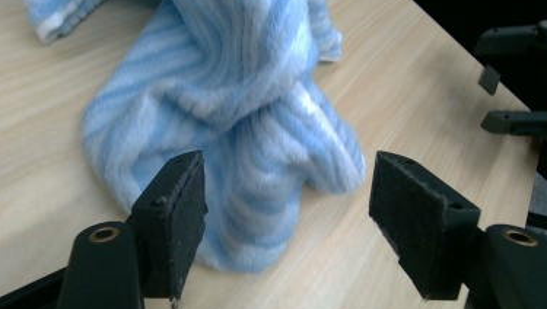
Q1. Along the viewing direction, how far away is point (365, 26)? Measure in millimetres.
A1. Approximately 319 millimetres.

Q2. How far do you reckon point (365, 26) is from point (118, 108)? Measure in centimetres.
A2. Approximately 25.7 centimetres.

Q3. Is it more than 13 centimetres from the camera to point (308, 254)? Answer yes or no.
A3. Yes.

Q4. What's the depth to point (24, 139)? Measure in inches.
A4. Approximately 5.8 inches.

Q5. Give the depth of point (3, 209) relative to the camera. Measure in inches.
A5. Approximately 5.2 inches.

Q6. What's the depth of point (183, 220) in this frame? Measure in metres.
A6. Approximately 0.078 metres.

